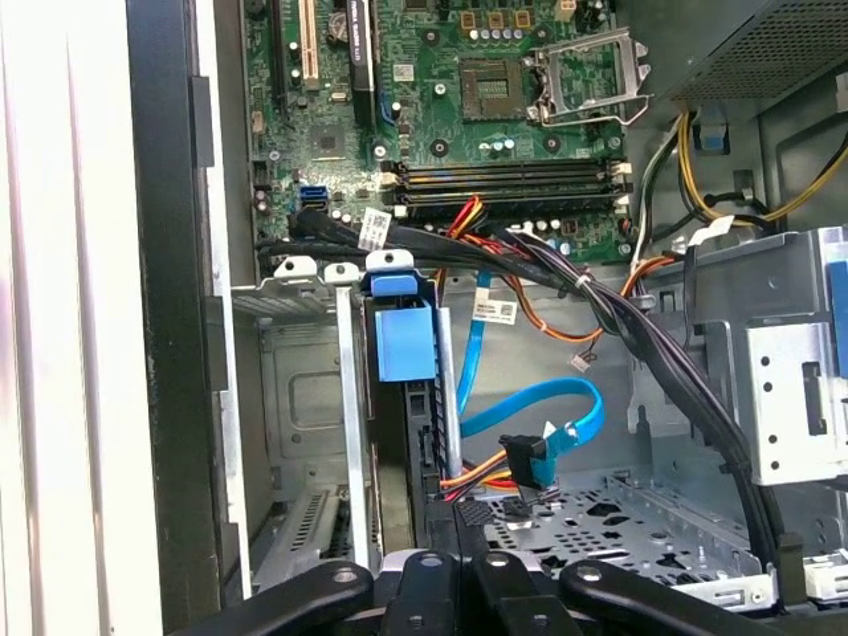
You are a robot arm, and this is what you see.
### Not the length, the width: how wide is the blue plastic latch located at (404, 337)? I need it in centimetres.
2.1

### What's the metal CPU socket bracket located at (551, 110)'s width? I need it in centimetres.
6.5

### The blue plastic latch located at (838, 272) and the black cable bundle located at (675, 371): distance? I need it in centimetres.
7.2

